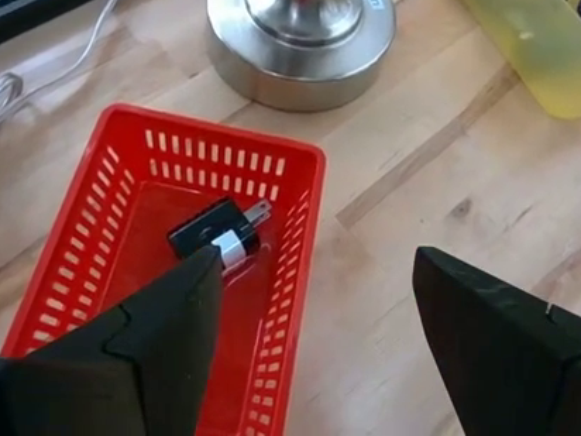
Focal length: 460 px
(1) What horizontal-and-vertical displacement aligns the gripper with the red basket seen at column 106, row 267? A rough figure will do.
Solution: 10 cm left; 6 cm down
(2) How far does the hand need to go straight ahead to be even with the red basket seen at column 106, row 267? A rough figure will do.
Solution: 11 cm
